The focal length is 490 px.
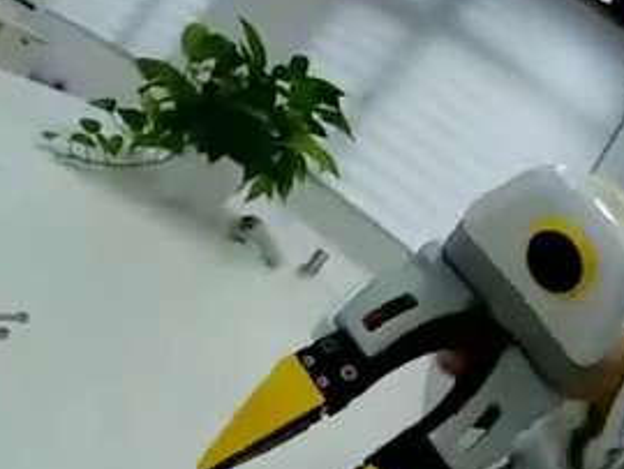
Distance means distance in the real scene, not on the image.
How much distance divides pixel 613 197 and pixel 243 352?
1.365 ft

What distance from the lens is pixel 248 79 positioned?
85.8cm

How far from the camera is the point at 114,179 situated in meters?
0.76

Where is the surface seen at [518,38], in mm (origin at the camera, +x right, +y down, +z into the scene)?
(1150, -1092, 2365)

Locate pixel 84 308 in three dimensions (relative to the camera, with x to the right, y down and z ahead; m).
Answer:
(-0.183, 0.057, 0.361)

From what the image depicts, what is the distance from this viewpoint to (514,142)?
91.57 inches

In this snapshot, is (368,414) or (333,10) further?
(333,10)

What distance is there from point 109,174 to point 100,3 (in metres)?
3.10

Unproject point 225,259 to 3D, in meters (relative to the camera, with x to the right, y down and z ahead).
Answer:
(-0.136, 0.040, 0.766)

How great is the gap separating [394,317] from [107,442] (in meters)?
0.19

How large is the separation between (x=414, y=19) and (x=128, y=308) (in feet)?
8.45

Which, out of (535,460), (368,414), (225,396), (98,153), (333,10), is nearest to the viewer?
(225,396)

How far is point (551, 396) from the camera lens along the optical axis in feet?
0.56

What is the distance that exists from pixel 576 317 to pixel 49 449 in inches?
9.94

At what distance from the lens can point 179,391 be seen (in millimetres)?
352

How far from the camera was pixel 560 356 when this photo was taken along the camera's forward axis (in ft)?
0.53

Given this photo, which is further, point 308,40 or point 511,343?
point 308,40

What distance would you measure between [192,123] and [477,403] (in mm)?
714

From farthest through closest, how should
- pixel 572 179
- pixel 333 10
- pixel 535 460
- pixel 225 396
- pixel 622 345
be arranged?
1. pixel 333 10
2. pixel 535 460
3. pixel 225 396
4. pixel 622 345
5. pixel 572 179

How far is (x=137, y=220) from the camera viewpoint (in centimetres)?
64.4

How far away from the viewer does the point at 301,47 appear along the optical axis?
2.67 metres

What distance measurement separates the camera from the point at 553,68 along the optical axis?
230.6 cm

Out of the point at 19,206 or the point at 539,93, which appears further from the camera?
the point at 539,93
